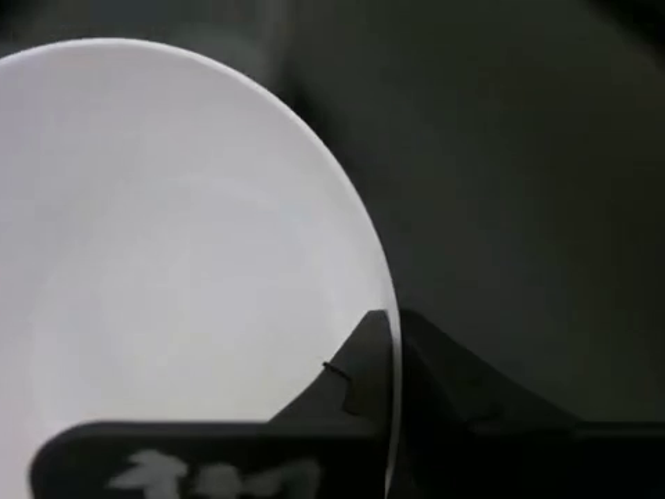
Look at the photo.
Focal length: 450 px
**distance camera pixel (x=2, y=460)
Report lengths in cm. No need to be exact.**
15 cm.

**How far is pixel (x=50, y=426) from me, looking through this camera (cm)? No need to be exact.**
I'd say 15 cm.

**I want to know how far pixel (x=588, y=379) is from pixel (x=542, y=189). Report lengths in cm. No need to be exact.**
Close to 9 cm.

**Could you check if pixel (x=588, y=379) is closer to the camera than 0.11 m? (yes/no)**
no

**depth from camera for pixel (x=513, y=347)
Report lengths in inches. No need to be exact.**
Approximately 7 in.

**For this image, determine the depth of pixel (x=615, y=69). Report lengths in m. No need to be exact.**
The camera is 0.22 m from pixel (x=615, y=69).

